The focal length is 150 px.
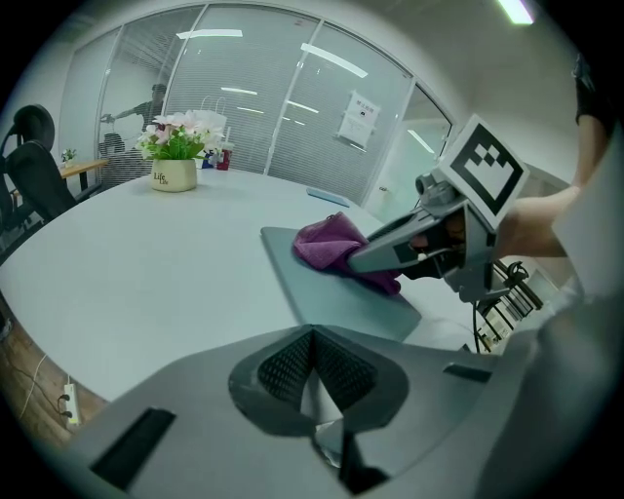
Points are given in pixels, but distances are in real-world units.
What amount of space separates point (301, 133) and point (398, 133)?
124.6 cm

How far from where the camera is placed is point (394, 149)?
4.882 ft

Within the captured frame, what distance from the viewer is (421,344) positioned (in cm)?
13.2

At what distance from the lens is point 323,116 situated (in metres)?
1.058

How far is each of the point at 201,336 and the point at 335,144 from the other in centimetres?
160.3

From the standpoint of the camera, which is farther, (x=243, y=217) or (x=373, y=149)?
(x=373, y=149)

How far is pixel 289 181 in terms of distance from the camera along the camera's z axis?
0.833 m

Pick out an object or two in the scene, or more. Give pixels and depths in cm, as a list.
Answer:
- cover (332, 291): 15.7 cm

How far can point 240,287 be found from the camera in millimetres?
135

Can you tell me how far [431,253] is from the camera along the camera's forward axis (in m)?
0.113

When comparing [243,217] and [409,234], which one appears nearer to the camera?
[409,234]

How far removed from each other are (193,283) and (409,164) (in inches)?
94.39

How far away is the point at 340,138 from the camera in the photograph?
1199 millimetres

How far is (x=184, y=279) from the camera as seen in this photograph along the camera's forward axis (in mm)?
116

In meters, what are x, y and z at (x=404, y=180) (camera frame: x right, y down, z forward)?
(1.287, -0.972, 1.731)

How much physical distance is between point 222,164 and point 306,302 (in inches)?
32.69

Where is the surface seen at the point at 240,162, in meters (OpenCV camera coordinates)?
(-0.644, -0.805, 1.143)
